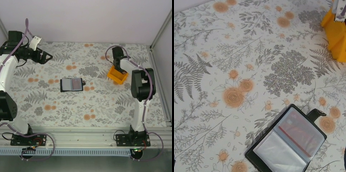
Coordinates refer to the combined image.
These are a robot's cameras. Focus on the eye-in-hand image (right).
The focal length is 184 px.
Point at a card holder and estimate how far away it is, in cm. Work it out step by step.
Pixel: (275, 171)
Edges: (268, 128), (309, 164)
Apparent size = sqrt((309 - 268)^2 + (164 - 128)^2) = 55 px
Physical size: about 10.4 cm
Depth = focal length * physical size / apparent size = 184 * 10.4 / 55 = 34.8 cm
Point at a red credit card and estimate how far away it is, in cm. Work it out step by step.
Pixel: (300, 133)
Edges: (286, 117), (318, 148)
Apparent size = sqrt((318 - 286)^2 + (148 - 117)^2) = 45 px
Physical size: about 8.8 cm
Depth = focal length * physical size / apparent size = 184 * 8.8 / 45 = 36.0 cm
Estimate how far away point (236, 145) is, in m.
0.349
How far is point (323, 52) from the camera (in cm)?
51.3
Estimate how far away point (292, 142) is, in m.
0.363
